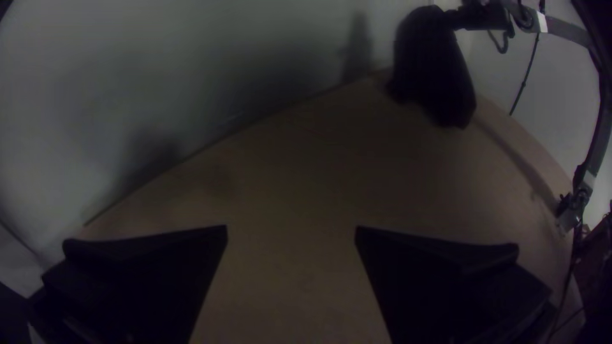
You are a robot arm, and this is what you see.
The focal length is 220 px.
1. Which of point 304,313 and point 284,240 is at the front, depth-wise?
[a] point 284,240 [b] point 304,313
[b] point 304,313
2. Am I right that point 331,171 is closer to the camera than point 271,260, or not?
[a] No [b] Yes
[a] No
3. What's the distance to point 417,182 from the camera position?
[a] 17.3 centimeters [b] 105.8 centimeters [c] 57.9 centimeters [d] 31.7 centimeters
[d] 31.7 centimeters
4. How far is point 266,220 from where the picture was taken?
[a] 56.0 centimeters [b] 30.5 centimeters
[b] 30.5 centimeters
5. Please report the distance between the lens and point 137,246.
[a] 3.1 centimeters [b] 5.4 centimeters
[b] 5.4 centimeters
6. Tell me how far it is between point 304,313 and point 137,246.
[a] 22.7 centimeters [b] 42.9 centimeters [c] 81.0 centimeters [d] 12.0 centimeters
[a] 22.7 centimeters
